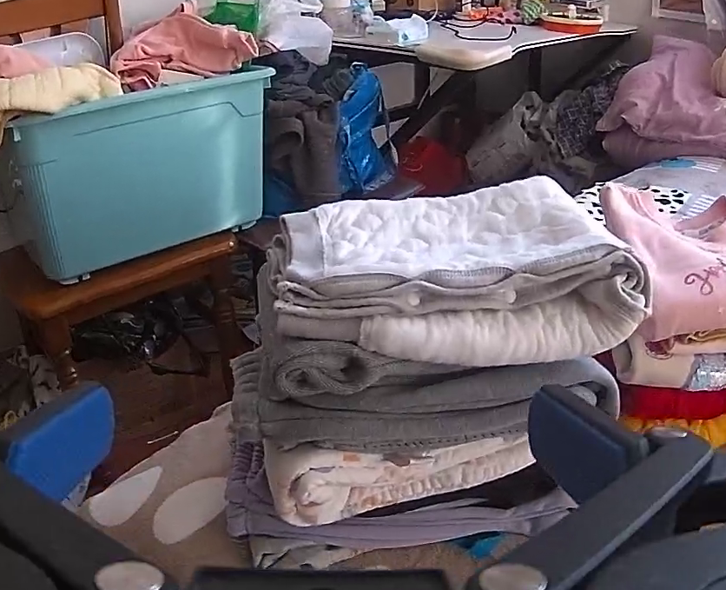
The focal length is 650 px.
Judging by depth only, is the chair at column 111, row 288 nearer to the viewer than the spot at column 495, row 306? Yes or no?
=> no
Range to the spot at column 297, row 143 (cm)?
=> 118.5 centimeters
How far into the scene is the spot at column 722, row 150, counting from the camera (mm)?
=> 1299 millimeters
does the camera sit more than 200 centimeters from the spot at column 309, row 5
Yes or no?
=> no
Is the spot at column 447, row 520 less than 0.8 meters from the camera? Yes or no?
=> yes
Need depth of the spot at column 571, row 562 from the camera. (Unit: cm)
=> 6.6 centimeters
